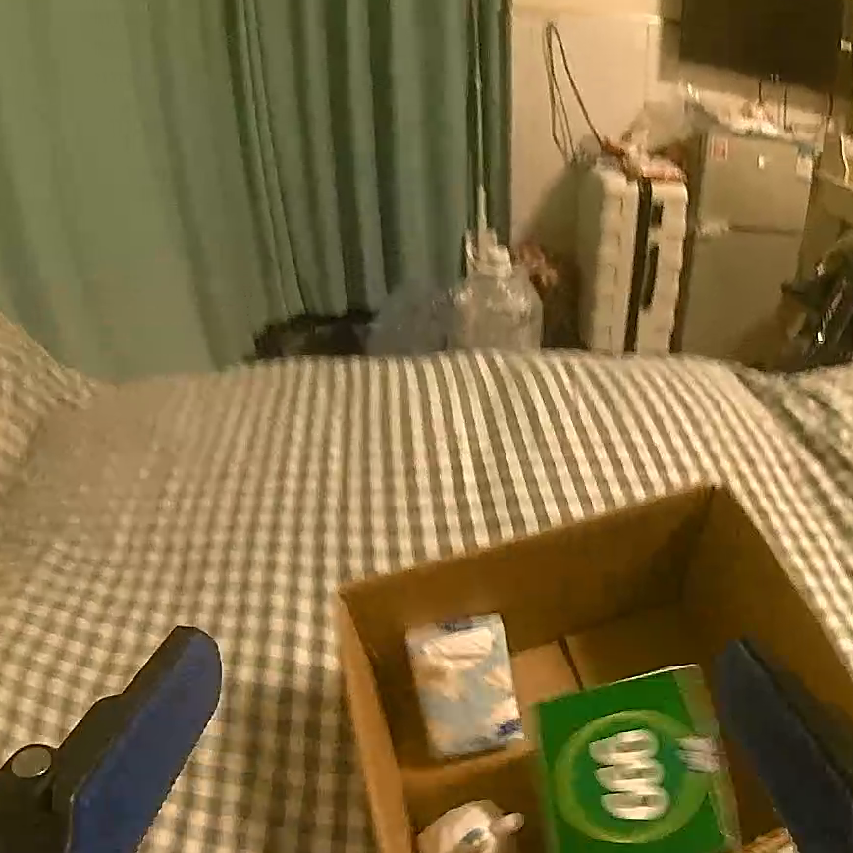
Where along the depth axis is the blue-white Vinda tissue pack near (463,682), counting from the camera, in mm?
309

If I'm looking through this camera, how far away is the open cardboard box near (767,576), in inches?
11.3

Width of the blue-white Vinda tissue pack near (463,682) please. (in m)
0.052

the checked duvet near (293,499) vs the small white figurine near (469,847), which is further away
checked duvet

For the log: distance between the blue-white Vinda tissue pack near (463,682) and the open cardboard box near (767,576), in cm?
17.1

